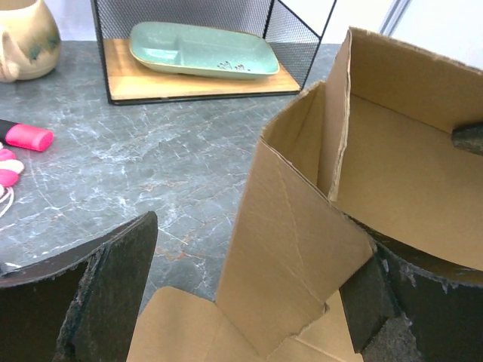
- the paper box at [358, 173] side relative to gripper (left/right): Right.
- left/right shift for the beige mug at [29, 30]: Left 24.0cm.
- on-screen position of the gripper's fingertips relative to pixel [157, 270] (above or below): Above.
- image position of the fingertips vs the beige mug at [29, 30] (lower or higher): Lower.
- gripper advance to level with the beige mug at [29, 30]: 25.9cm.
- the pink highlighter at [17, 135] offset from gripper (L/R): Left 22.9cm.
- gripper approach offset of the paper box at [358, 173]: 3.2cm.
